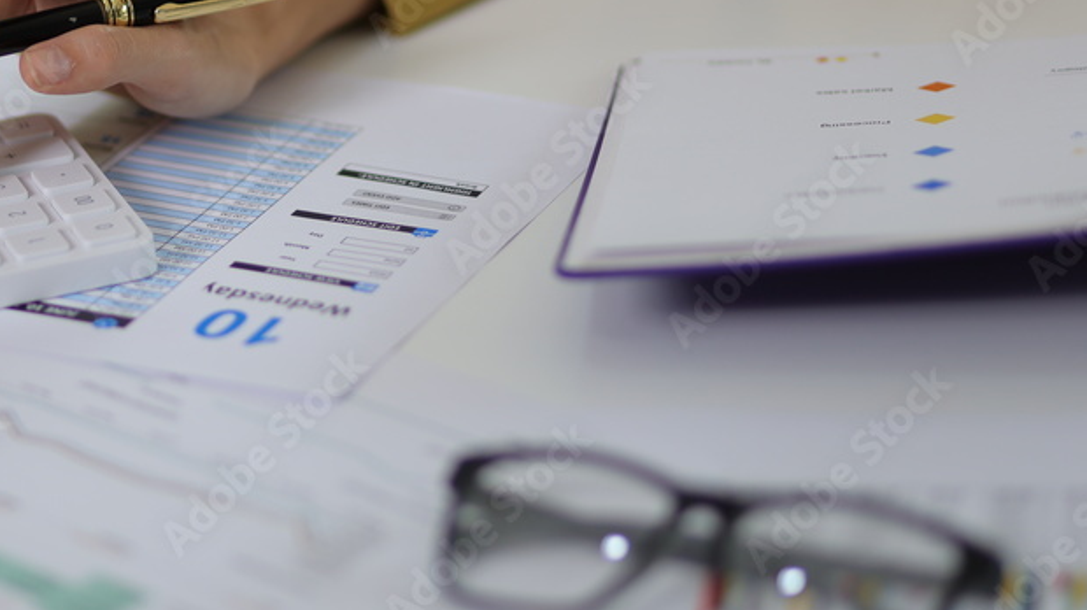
Question: the black and gold pen located at column 104, row 13 further from lens than the black framed eyeglasses located at column 745, row 539
True or false?
Answer: true

Question: I need to know if the point at column 188, row 386 is closer than 1.1 metres to the camera. True or false?
Answer: true

Question: What's the camera depth reading for the point at column 588, row 607? [meters] Reply in plain English.
Answer: The point at column 588, row 607 sits about 0.552 metres away.

Question: i need the depth for the point at column 437, row 591
[meters] Reply in plain English.
Answer: Estimated at 0.556 metres.

Question: Is the point at column 873, row 225 at less than 1 metre from the camera? True or false?
Answer: true

Question: Checking: how far is the point at column 188, row 386 from the black framed eyeglasses located at column 745, row 539? [meters] Reply in plain English.
Answer: It comes to 0.158 metres.

